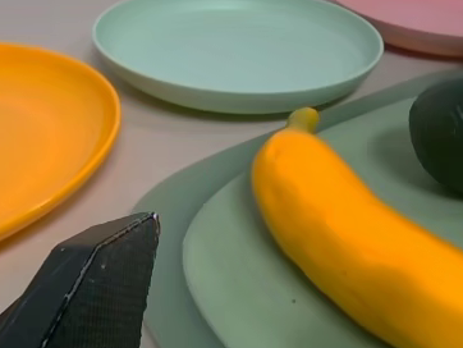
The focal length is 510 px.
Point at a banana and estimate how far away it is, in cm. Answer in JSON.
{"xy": [434, 301], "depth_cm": 15.3}
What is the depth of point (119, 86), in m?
0.306
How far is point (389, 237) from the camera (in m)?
0.171
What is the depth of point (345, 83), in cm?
29.9
